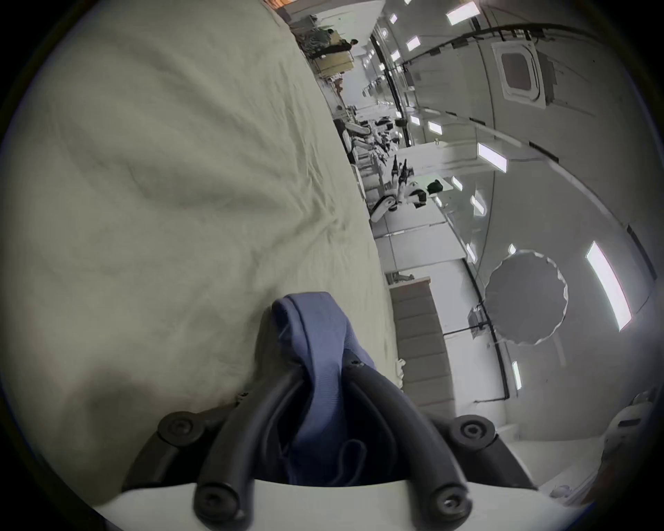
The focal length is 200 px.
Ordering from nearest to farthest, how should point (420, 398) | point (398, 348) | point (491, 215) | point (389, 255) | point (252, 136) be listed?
point (252, 136)
point (420, 398)
point (398, 348)
point (389, 255)
point (491, 215)

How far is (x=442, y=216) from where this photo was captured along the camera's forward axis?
11.731ft

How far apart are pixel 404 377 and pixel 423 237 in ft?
9.632

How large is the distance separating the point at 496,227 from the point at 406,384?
26.774 feet

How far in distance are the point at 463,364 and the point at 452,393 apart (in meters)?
6.494

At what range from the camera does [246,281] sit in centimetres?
10.5

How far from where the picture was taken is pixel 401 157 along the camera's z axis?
5.250 m

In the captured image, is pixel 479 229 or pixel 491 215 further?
pixel 479 229

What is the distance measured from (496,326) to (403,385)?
1037 millimetres

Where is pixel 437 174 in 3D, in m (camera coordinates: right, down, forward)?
(3.424, -3.013, 5.356)

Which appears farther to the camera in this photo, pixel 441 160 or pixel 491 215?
pixel 491 215

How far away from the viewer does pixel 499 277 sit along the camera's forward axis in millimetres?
1346

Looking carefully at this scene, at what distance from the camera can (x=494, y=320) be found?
51.10 inches

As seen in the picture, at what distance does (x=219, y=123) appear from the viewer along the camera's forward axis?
9.2 centimetres

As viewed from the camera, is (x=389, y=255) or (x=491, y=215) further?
(x=491, y=215)

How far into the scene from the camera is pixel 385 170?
3752mm

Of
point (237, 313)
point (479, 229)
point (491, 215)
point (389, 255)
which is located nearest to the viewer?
point (237, 313)

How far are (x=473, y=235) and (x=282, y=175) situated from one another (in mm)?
10386

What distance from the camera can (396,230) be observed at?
12.543 feet

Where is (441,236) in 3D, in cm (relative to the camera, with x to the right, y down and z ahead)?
(202.8, -55.8, 324.9)

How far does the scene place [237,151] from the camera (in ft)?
0.364

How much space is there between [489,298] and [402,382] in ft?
3.708

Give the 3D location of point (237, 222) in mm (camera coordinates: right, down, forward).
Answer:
(-56, -26, 106)
